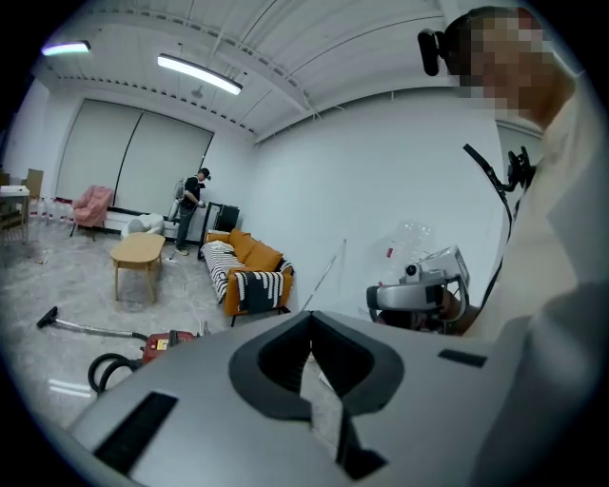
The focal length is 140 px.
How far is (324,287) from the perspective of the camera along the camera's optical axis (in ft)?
4.372

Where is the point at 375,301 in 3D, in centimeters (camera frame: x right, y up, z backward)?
(6.9, -5.8, -13.0)

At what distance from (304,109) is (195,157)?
2.560m

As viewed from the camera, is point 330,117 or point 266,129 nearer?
point 330,117

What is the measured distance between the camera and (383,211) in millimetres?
1048

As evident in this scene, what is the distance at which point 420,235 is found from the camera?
27.09 inches

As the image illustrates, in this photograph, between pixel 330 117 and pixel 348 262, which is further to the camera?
pixel 330 117

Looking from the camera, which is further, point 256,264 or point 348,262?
point 256,264

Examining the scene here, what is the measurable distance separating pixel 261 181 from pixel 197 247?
1.981m

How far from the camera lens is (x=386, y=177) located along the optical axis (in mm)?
1043

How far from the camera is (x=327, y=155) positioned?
59.49 inches

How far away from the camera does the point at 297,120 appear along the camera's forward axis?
1.897 meters

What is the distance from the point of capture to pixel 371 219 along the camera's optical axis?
1109mm

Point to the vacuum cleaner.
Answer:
(171, 339)

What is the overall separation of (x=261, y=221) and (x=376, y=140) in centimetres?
195.7

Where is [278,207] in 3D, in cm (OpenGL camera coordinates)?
(-40.3, 50.5, -203.1)

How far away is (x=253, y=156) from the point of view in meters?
3.120

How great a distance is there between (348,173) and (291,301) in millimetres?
1514
